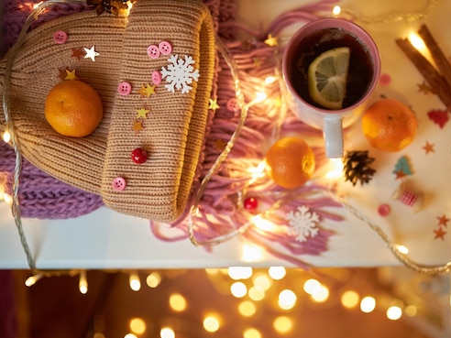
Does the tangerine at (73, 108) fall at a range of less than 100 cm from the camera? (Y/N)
Y.
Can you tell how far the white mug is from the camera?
Approx. 59.6 cm.
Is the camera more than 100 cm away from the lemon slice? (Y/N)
N.
